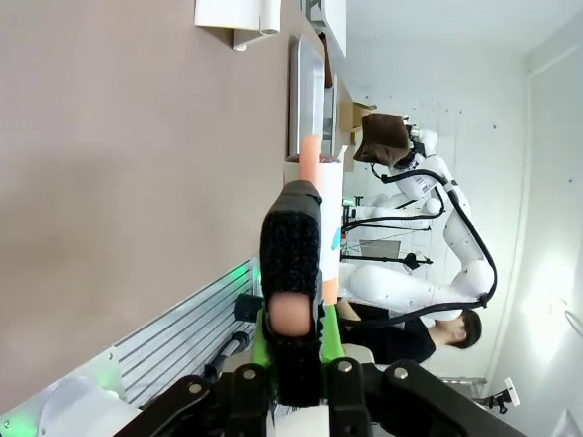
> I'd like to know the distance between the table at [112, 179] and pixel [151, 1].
The distance separating the table at [112, 179] and pixel [151, 1] is roughly 197 mm.
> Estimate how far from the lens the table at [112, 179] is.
The range from the camera to the table at [112, 179] is 304 mm.
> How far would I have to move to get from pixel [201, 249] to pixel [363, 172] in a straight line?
Straight-line distance, pixel [201, 249] to pixel [363, 172]: 3358 mm.
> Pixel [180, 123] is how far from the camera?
The estimated depth of pixel [180, 123] from the camera is 408 mm.
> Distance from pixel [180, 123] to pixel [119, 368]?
In the real scene, pixel [119, 368] and pixel [180, 123] are separated by 382 mm, point to point.
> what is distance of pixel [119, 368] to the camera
Seen from the camera, pixel [119, 368] lies at a depth of 485 mm.
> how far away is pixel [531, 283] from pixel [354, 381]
Straight-line distance, pixel [354, 381] to pixel [531, 283]: 3975 mm.
